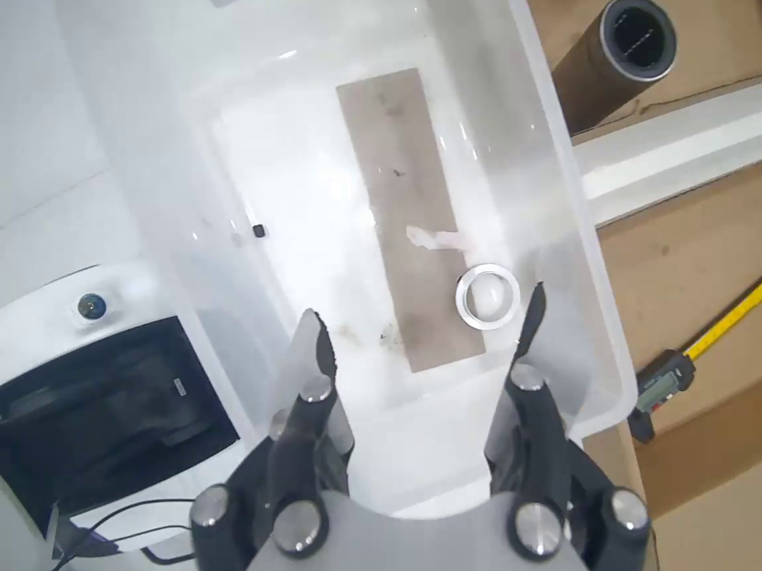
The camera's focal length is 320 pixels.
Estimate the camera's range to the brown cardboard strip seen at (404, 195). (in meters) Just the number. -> 0.231
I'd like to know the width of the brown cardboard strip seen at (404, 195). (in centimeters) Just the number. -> 6.0
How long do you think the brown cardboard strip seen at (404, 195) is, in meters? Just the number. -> 0.215
